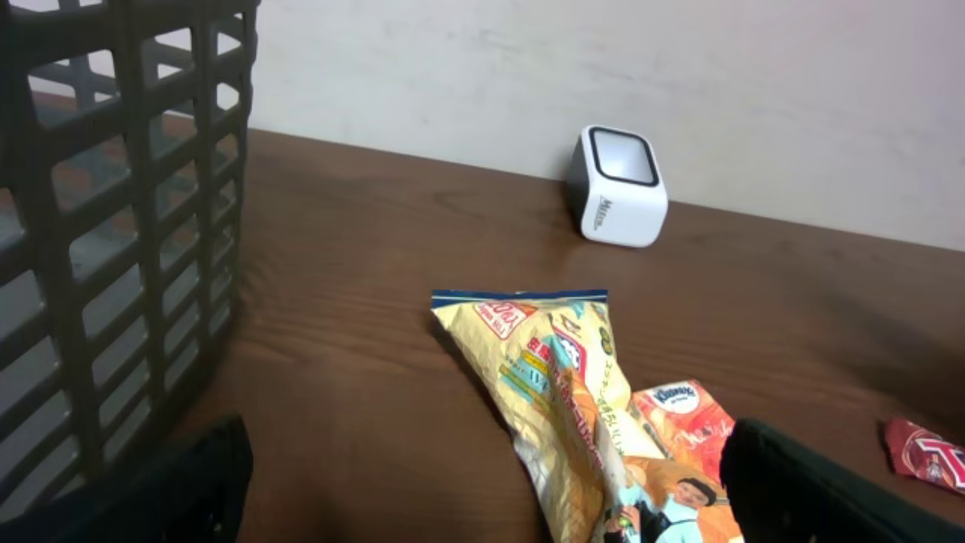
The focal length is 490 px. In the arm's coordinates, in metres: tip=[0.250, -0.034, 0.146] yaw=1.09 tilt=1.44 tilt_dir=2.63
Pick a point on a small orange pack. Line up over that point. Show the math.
Small orange pack: at (686, 423)
Where the gripper would land: below the picture
Gap right in the picture: about 0.157 m
Gap up in the picture: about 0.137 m
Picture right, in the arm's axes = (cos(yaw), sin(yaw)) = (cos(1.09), sin(1.09)) = (0.462, 0.887)
Picture up, in the arm's axes = (-sin(yaw), cos(yaw)) = (-0.887, 0.462)
Move = gap right * picture right + gap up * picture up = 0.157 * (0.462, 0.887) + 0.137 * (-0.887, 0.462) = (-0.049, 0.203) m
Target = tip + move = (0.250, -0.034) + (-0.049, 0.203) = (0.201, 0.169) m
Distance to move = sqrt((-0.049)^2 + 0.203^2) = 0.209 m
Lined up to begin with (within 0.02 m)? 0.209 >= 0.02, so no
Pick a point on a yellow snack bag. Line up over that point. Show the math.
Yellow snack bag: at (566, 408)
Where the gripper would land: below the picture
Gap right in the picture: about 0.068 m
Gap up in the picture: about 0.112 m
Picture right, in the arm's axes = (cos(yaw), sin(yaw)) = (cos(1.09), sin(1.09)) = (0.462, 0.887)
Picture up, in the arm's axes = (-sin(yaw), cos(yaw)) = (-0.887, 0.462)
Move = gap right * picture right + gap up * picture up = 0.068 * (0.462, 0.887) + 0.112 * (-0.887, 0.462) = (-0.068, 0.112) m
Target = tip + move = (0.250, -0.034) + (-0.068, 0.112) = (0.182, 0.078) m
Distance to move = sqrt((-0.068)^2 + 0.112^2) = 0.131 m
Lined up to begin with (within 0.02 m)? 0.131 >= 0.02, so no
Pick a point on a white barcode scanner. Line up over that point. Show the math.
White barcode scanner: at (621, 187)
Where the gripper would land: below the picture
Gap right in the picture: about 0.160 m
Gap up in the picture: about 0.398 m
Picture right, in the arm's axes = (cos(yaw), sin(yaw)) = (cos(1.09), sin(1.09)) = (0.462, 0.887)
Picture up, in the arm's axes = (-sin(yaw), cos(yaw)) = (-0.887, 0.462)
Move = gap right * picture right + gap up * picture up = 0.160 * (0.462, 0.887) + 0.398 * (-0.887, 0.462) = (-0.279, 0.326) m
Target = tip + move = (0.250, -0.034) + (-0.279, 0.326) = (-0.029, 0.292) m
Distance to move = sqrt((-0.279)^2 + 0.326^2) = 0.429 m
Lined up to begin with (within 0.02 m)? 0.429 >= 0.02, so no
